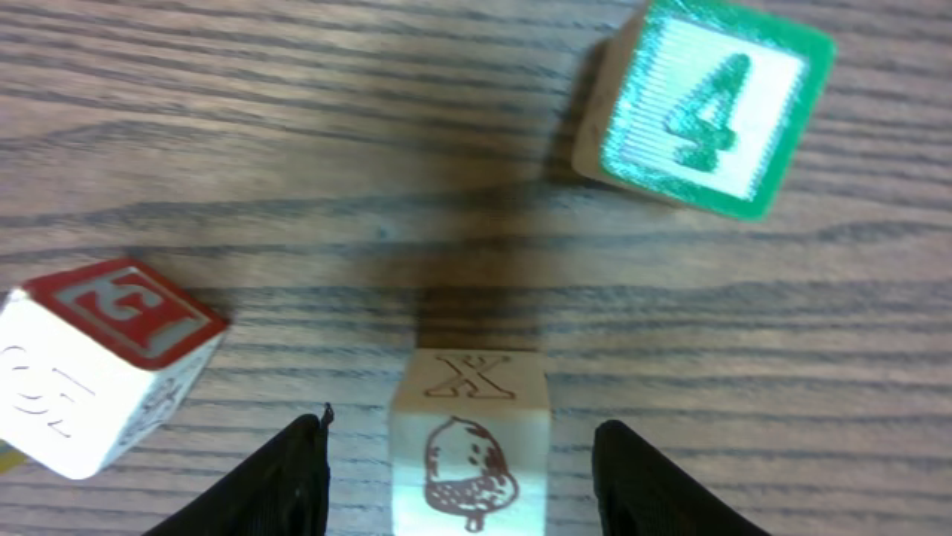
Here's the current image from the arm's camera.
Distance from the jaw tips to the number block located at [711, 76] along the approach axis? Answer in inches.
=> 0.3 in
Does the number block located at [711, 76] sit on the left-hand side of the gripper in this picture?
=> no
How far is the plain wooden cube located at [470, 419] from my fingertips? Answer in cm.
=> 1.3 cm
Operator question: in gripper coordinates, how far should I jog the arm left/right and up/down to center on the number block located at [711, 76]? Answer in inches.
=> right by 1.5 in and up by 2.6 in
